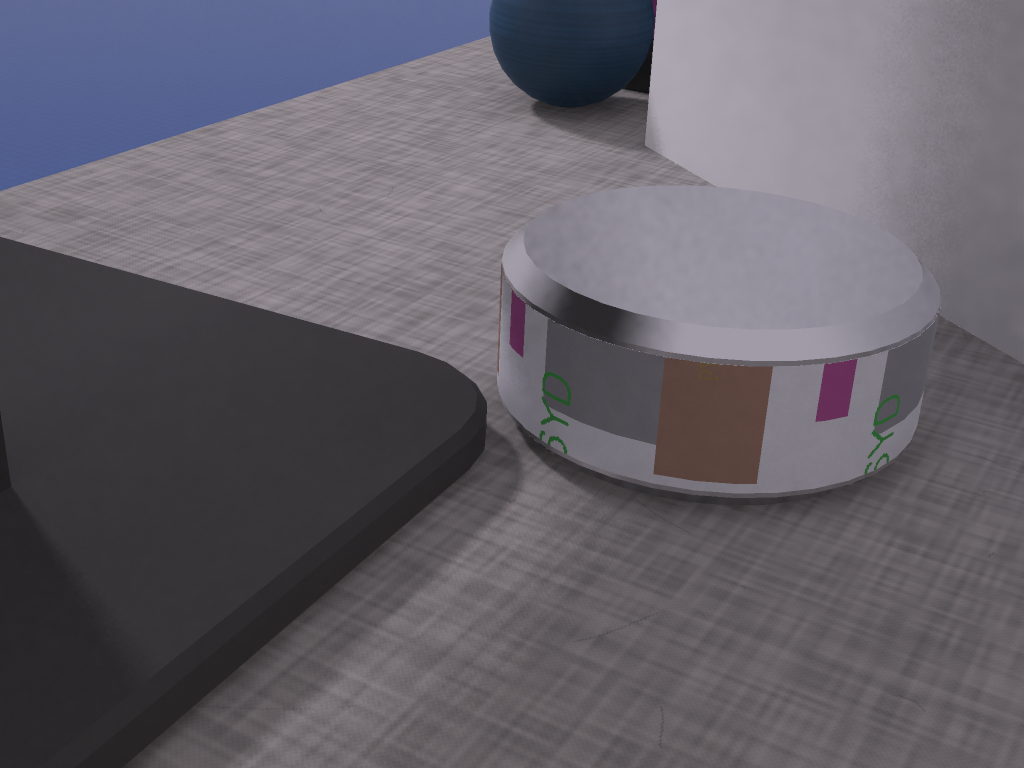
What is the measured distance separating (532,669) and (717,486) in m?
0.06

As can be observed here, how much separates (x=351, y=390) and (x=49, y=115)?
11.625 feet

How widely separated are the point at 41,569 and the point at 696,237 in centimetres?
13.8

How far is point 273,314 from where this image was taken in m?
0.29

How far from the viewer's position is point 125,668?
0.599ft

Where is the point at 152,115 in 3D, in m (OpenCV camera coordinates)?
(-0.947, -0.707, 3.565)

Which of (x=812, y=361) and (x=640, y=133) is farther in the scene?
(x=640, y=133)

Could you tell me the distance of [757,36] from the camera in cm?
38.0

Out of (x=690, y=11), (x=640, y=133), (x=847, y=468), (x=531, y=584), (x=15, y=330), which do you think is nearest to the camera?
(x=531, y=584)

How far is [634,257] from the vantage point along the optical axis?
0.846 ft

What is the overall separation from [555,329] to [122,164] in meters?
0.21

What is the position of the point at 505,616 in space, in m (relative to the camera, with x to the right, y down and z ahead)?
(-0.001, 0.037, 0.213)

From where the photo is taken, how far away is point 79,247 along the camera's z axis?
1.135 ft

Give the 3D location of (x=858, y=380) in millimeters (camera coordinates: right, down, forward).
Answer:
(60, -1, 235)

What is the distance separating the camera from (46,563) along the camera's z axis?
20.4 cm

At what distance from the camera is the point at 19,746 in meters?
0.17

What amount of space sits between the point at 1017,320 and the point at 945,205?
0.111 ft

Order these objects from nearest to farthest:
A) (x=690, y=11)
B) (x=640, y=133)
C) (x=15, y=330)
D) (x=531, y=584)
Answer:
(x=531, y=584)
(x=15, y=330)
(x=690, y=11)
(x=640, y=133)

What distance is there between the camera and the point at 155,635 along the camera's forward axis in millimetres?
189

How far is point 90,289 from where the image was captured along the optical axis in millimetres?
297

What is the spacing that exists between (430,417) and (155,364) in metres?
0.06

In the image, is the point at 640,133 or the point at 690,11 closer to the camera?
the point at 690,11

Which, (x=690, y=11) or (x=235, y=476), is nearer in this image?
(x=235, y=476)
